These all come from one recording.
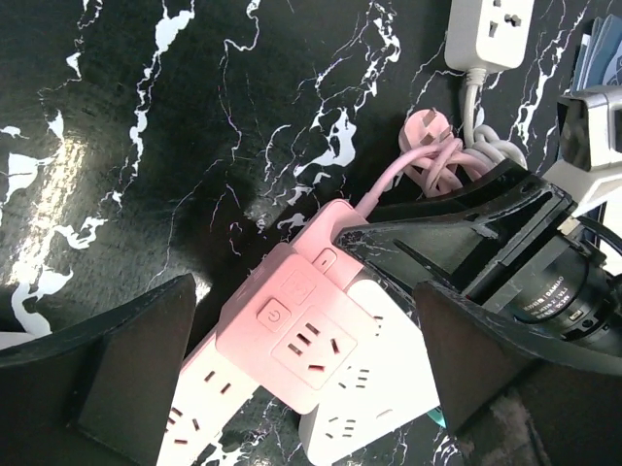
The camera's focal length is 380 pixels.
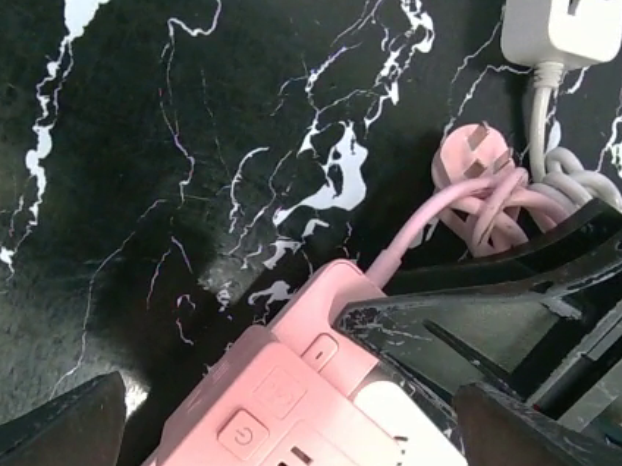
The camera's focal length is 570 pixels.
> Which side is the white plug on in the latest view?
right
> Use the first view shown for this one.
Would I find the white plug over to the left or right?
right
